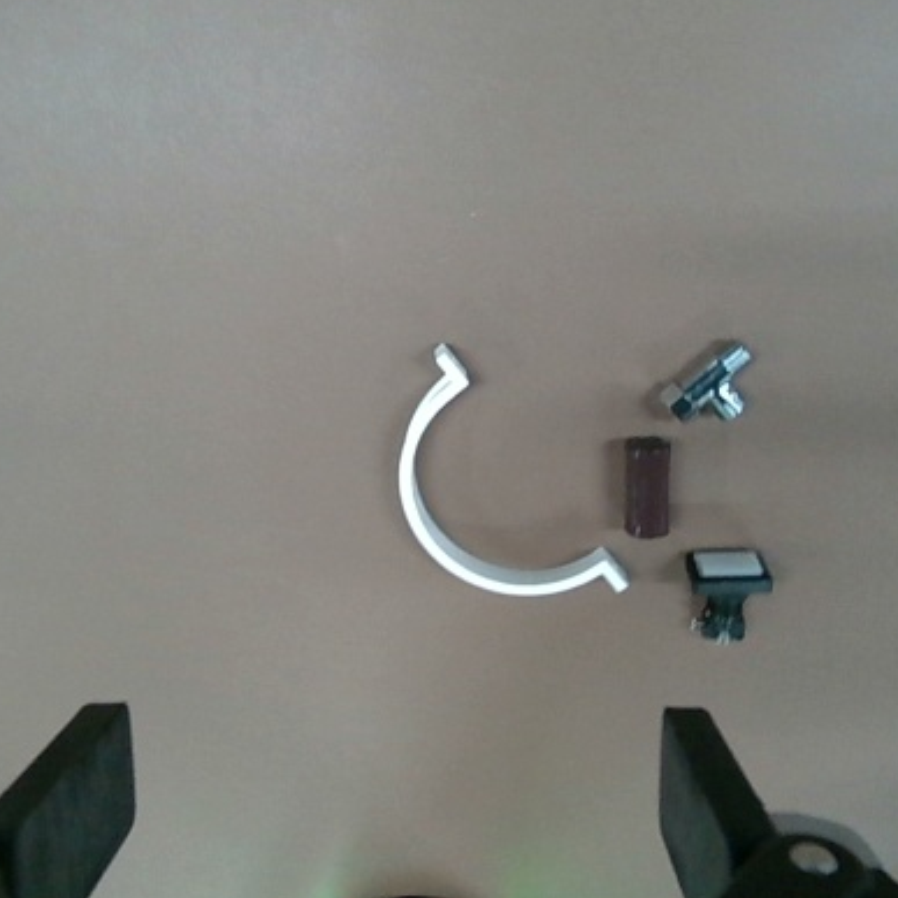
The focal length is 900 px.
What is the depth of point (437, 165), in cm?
54.5
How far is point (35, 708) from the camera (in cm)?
67.4
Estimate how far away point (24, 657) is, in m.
0.662
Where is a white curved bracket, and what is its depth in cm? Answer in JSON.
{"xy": [504, 581], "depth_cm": 60.4}
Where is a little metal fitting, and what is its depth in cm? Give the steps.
Position in the image: (711, 390)
Endpoints: (683, 418), (751, 355)
Size in the image = sqrt((751 - 683)^2 + (418 - 355)^2) = 93 px
True size ≈ 5.6 cm
Distance = focal length * true size / size in the image = 900 * 5.6 / 93 = 54.2 cm
